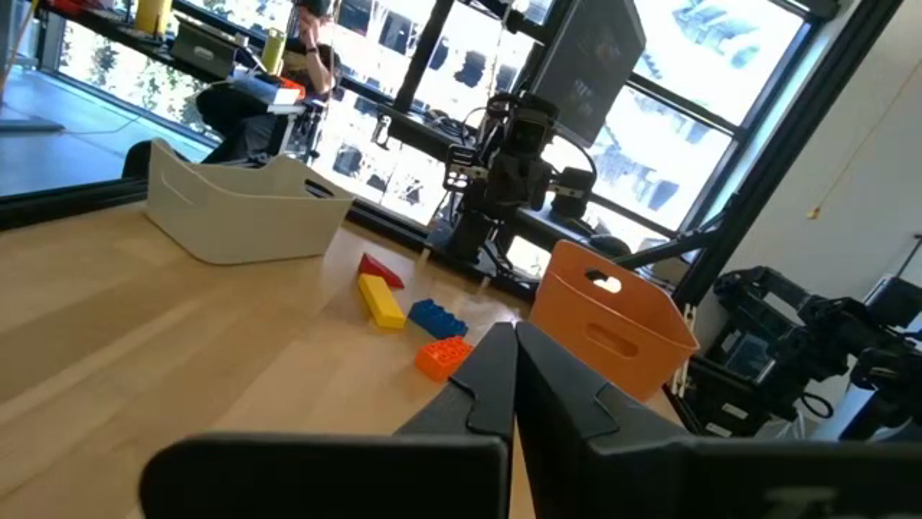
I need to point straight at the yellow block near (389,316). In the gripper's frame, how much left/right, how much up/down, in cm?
left 9.5 centimeters and down 17.4 centimeters

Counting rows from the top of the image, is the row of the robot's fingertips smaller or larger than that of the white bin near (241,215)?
larger

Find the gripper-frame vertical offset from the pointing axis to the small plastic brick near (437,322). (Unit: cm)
down 19.5 centimeters

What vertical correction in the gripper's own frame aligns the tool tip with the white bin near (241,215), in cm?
down 5.8 centimeters

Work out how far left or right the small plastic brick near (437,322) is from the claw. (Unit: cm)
left 4.5 centimeters

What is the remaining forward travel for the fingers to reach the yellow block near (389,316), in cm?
36.5 centimeters

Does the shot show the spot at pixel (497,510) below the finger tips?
yes

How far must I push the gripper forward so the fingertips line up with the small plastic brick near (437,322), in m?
0.392 meters

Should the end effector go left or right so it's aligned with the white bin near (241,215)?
left

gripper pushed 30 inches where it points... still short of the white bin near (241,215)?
no

